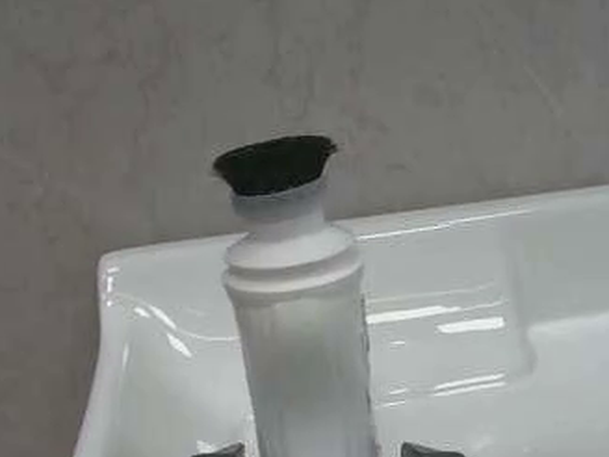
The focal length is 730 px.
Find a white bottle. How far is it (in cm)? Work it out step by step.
Pixel: (301, 385)
Endpoints: (241, 340), (367, 330)
Apparent size = √((367 − 241)² + (340 − 330)²) = 126 px
Real size ≈ 3.5 cm
Depth = focal length × real size / apparent size = 730 × 3.5 / 126 = 20.3 cm
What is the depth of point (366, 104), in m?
0.384
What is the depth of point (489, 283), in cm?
39.0
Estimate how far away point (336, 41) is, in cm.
37.0
